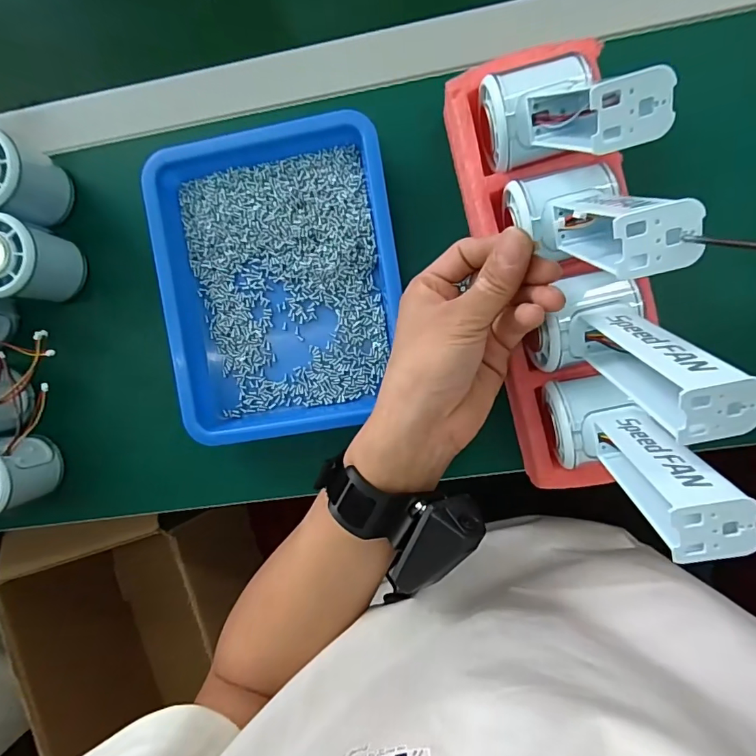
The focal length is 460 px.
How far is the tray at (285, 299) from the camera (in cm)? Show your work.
Edges: (253, 130), (306, 433)
Real span: about 22.8 cm
Span in the image = sqrt((306 - 253)^2 + (433 - 130)^2) = 308 px
Depth = focal length * real span / span in the image = 460 * 22.8 / 308 = 34.1 cm
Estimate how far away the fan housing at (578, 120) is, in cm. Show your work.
Edges: (482, 109), (677, 77)
Real span: about 10.3 cm
Span in the image = sqrt((677 - 482)^2 + (109 - 77)^2) = 198 px
Depth = focal length * real span / span in the image = 460 * 10.3 / 198 = 23.9 cm
